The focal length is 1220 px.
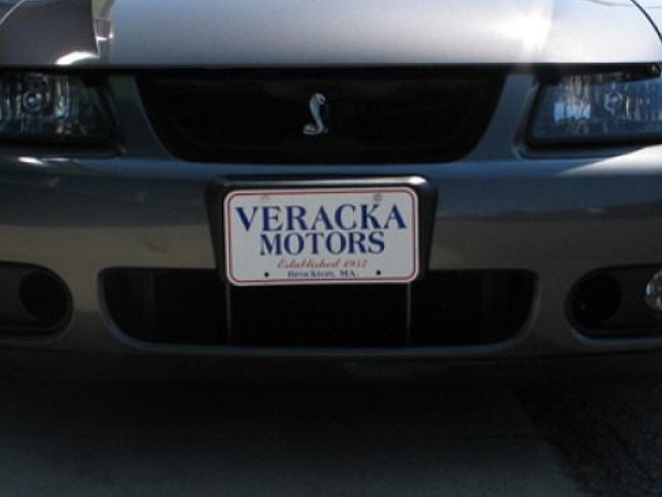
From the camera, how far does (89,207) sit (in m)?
2.18

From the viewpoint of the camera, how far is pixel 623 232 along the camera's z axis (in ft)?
7.22

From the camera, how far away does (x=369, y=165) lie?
220 centimetres

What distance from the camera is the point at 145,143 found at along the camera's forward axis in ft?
7.24

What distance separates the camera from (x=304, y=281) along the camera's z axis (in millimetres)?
2158

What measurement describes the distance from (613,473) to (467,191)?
0.70 meters

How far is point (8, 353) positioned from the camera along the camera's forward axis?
2326mm

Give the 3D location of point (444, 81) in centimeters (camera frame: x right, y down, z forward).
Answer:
(21, -31, 225)

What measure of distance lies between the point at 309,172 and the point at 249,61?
244 millimetres

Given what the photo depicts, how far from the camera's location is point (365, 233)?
2.14 metres

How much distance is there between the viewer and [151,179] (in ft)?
7.08

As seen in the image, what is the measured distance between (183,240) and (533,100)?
691 mm

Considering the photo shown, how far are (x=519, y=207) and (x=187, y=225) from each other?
58 centimetres

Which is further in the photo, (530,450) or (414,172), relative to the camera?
(530,450)

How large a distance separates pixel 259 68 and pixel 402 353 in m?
0.58

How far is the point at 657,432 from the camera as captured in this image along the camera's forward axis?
8.73 ft

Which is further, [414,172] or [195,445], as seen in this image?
[195,445]

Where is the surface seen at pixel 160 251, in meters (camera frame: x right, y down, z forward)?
(-0.30, 0.00, 2.16)

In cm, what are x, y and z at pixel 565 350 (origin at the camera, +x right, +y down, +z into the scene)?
(43, 18, 226)

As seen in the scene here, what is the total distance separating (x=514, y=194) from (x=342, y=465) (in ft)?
2.24
